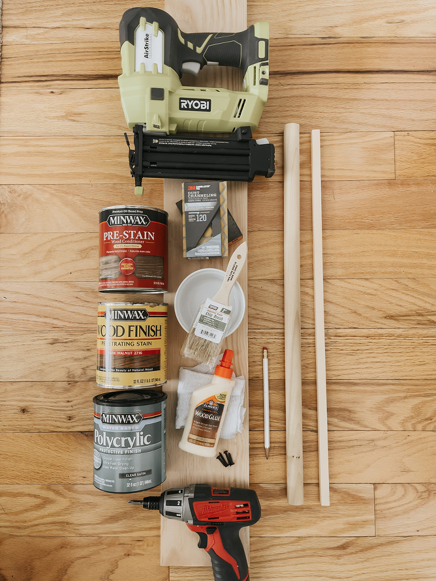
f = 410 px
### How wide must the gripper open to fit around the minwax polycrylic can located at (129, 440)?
The physical width of the minwax polycrylic can located at (129, 440) comes out to 4.0 inches.

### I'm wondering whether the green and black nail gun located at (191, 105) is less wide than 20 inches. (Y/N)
Y

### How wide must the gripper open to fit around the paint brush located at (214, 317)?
The span of the paint brush located at (214, 317) from edge to edge is 1.9 inches.

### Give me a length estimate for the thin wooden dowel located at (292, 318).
Taking its longest dimension, the thin wooden dowel located at (292, 318) measures about 24.9 inches.

